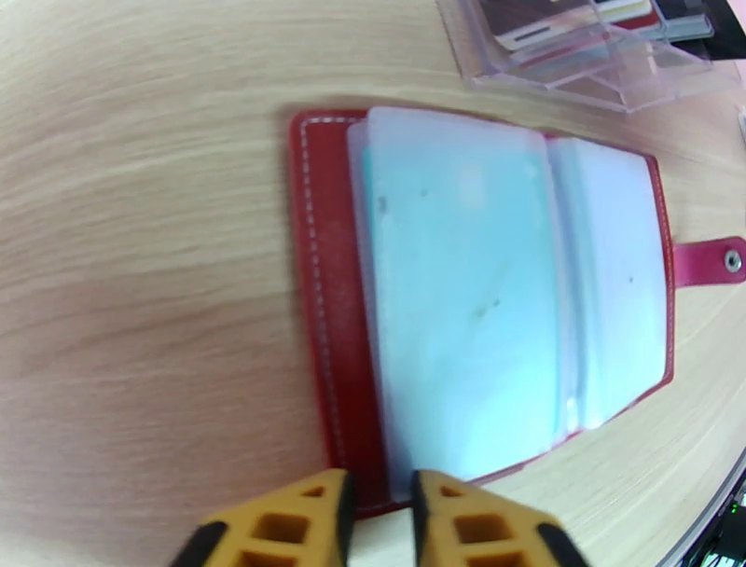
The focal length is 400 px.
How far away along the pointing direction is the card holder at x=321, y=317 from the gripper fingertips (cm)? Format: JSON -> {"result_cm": 1.8}
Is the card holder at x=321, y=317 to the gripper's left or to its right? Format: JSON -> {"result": "left"}
